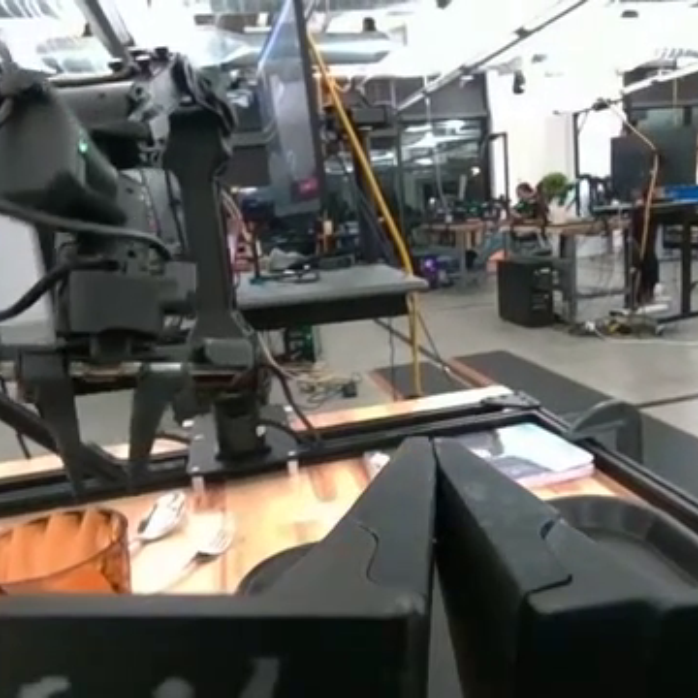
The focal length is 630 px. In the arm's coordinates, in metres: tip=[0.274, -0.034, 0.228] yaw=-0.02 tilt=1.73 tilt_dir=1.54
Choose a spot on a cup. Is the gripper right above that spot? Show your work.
Cup: pixel (47, 555)
Going straight down, the gripper lands: below the picture
Error right in the picture ≈ -0.244 m
Error up in the picture ≈ 0.275 m
Picture right, in the arm's axes = (cos(yaw), sin(yaw)) = (cos(-0.02), sin(-0.02)) = (1.000, -0.020)
Picture up, in the arm's axes = (-sin(yaw), cos(yaw)) = (0.020, 1.000)
Move = error right × picture right + error up × picture up = -0.244 × (1.000, -0.020) + 0.275 × (0.020, 1.000) = (-0.238, 0.280) m
Goal = tip + move = (0.274, -0.034) + (-0.238, 0.280) = (0.036, 0.246) m
Length of the move = √((-0.238)² + 0.280²) = 0.367 m
Lined up (within 0.02 m)? 0.367 ≥ 0.02, so no
